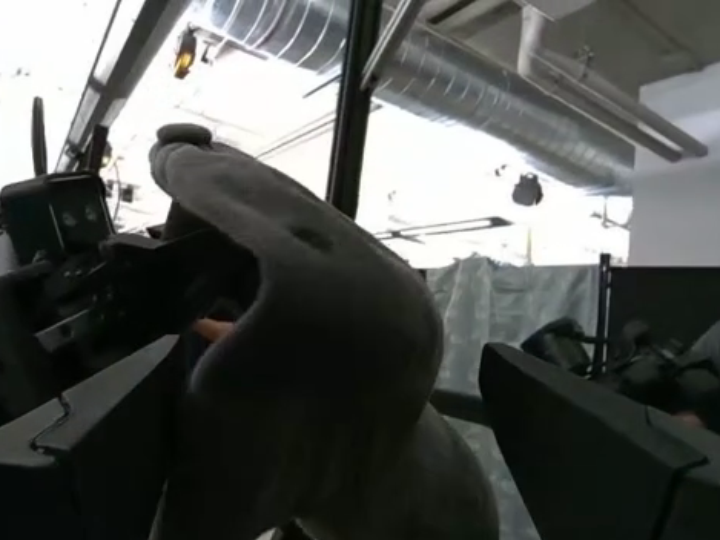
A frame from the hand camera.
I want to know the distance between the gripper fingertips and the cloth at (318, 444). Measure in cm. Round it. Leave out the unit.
2
